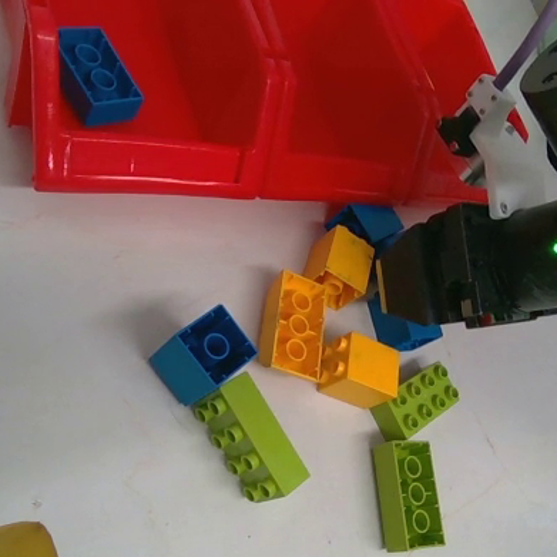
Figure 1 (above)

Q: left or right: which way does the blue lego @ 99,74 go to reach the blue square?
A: right
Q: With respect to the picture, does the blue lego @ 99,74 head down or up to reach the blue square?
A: down
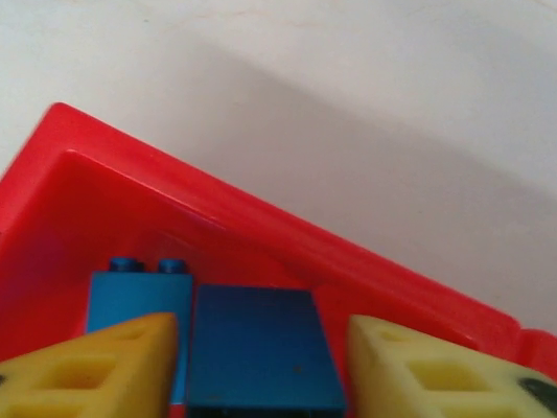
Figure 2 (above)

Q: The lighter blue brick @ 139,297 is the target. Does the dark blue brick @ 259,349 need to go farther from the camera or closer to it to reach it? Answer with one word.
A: farther
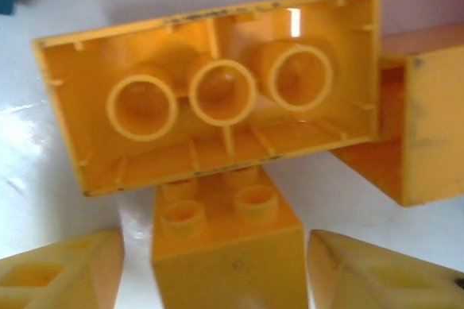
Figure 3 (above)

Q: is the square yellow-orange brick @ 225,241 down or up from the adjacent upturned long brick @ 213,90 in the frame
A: down
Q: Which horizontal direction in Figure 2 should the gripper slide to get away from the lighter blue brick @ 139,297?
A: right
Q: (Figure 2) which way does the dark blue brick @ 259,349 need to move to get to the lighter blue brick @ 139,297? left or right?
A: left
